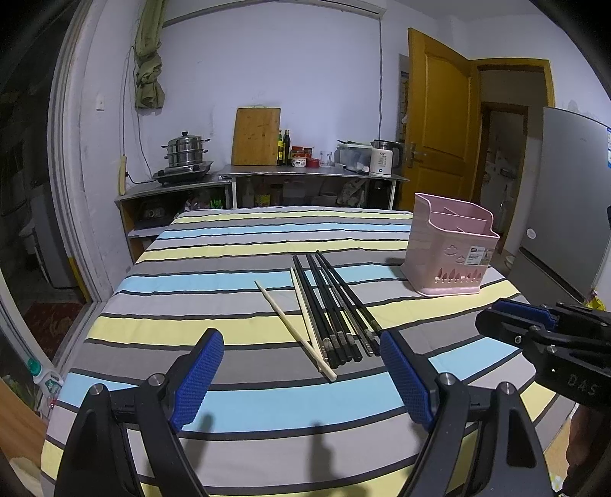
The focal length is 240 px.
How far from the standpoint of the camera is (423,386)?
0.069 meters

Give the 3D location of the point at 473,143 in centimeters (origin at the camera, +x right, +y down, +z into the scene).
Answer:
(148.3, -107.1, 142.3)

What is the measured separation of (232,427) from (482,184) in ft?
13.223

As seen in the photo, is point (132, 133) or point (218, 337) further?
point (132, 133)

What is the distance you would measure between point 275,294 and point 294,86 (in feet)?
5.578

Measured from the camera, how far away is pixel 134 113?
1.026 m

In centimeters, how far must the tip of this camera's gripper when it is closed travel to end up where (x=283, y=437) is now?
11.2

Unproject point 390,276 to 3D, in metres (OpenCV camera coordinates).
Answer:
(0.149, 0.015, 0.379)

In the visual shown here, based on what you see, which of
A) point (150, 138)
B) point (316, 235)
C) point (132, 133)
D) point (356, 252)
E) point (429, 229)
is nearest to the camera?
point (429, 229)

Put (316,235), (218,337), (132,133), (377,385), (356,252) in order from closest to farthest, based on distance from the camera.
1. (218,337)
2. (377,385)
3. (356,252)
4. (316,235)
5. (132,133)

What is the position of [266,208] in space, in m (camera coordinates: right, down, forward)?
(-0.107, -0.176, 0.682)

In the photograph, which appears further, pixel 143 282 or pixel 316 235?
pixel 316 235

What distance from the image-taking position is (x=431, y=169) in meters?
1.487

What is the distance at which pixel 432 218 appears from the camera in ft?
1.045

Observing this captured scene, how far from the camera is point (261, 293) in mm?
328

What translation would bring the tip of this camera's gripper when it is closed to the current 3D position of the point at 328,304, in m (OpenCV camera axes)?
(0.035, 0.015, 0.179)

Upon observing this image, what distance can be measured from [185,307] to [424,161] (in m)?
1.773

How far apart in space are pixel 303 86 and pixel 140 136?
49.18 inches

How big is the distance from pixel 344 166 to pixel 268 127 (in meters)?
0.615

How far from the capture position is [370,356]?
237 mm

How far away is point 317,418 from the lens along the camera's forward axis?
0.575 ft

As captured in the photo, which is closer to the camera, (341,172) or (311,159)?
(341,172)

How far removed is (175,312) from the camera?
0.912 feet

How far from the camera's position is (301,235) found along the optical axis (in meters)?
0.506

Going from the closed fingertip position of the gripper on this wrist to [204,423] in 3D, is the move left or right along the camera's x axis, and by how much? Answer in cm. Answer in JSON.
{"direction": "left", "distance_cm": 8.6}

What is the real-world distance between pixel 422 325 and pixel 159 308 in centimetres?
35.8

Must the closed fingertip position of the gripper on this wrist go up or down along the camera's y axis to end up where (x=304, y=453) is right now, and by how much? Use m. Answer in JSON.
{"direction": "down", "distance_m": 0.115}
